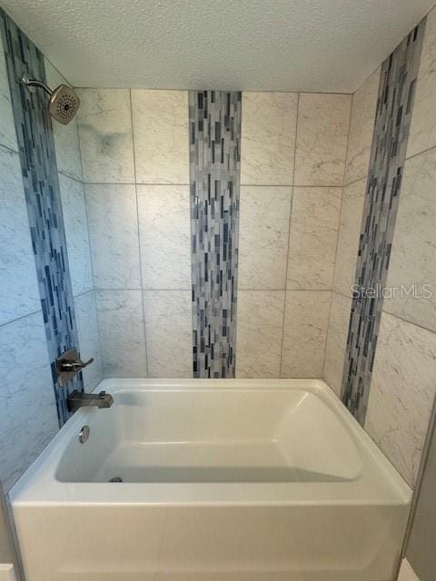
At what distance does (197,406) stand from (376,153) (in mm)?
1501

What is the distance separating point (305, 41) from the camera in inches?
32.8

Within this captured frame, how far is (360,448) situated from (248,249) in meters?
1.00

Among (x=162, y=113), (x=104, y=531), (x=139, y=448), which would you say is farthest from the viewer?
(x=139, y=448)

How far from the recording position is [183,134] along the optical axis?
116 centimetres

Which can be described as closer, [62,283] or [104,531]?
[104,531]

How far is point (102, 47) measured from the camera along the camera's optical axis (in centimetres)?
87

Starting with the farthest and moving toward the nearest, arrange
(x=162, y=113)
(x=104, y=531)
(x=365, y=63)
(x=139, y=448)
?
(x=139, y=448) → (x=162, y=113) → (x=365, y=63) → (x=104, y=531)

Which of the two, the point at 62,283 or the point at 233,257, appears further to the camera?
the point at 233,257

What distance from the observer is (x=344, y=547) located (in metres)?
0.79

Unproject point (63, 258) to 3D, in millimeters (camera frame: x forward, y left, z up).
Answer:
(1035, 672, 140)

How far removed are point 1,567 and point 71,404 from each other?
493 mm

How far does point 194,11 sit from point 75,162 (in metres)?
0.77

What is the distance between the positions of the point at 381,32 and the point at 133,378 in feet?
6.03

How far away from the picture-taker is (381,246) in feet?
3.08

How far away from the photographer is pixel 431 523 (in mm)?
713

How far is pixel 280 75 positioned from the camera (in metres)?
1.02

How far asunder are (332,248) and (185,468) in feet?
4.63

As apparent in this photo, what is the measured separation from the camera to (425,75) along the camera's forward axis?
0.75 meters

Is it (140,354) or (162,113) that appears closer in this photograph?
(162,113)

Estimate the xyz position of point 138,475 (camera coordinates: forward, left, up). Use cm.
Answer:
(124, 41, -96)

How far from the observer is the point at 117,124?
1146 mm

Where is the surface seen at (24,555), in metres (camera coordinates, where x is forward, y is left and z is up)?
(0.78, 0.63, -0.87)
